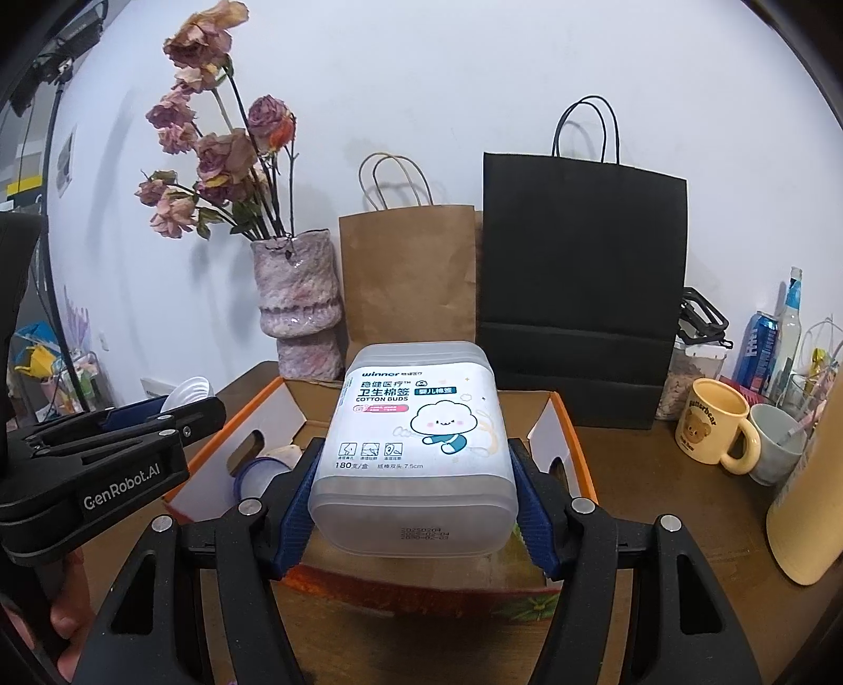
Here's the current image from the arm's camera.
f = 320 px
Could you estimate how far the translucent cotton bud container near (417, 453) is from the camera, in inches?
About 3.6 in
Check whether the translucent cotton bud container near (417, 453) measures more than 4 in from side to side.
No
